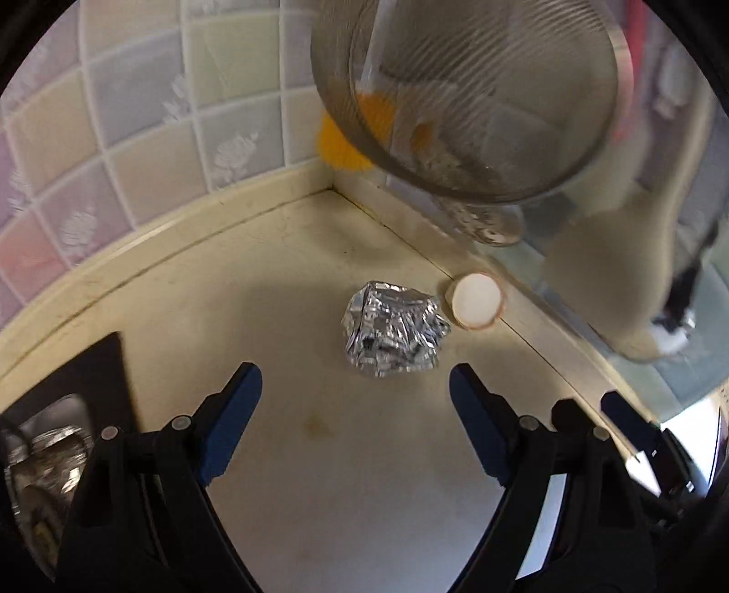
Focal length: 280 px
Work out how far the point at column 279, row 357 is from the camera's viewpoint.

Around 210 mm

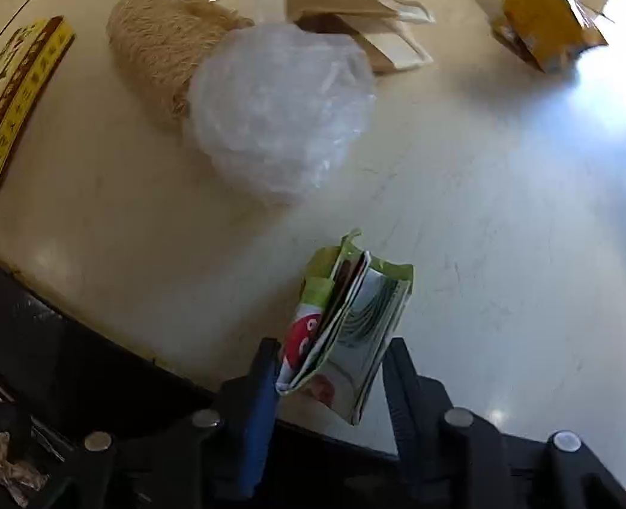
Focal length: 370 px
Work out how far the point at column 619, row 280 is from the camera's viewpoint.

Around 141 mm

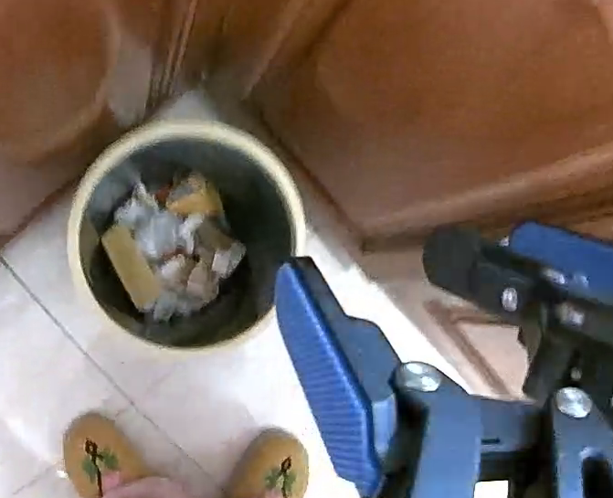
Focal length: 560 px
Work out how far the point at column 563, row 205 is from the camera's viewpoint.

Around 384 mm

